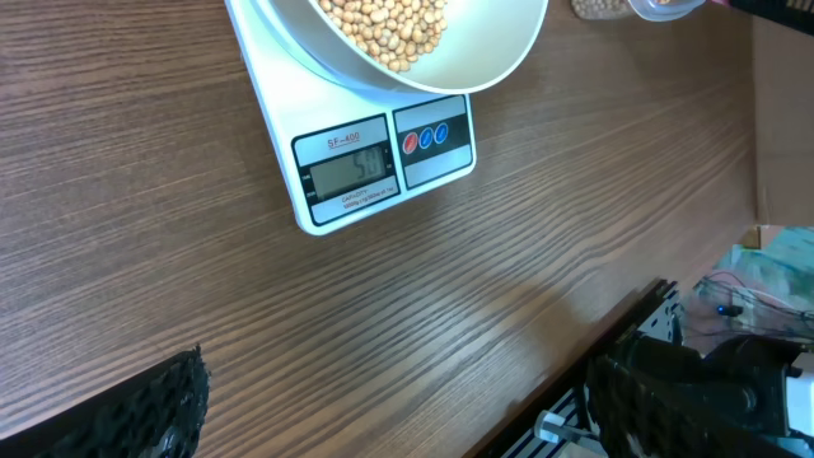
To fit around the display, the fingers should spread 2.0 cm.
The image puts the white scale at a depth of 26.6 cm.
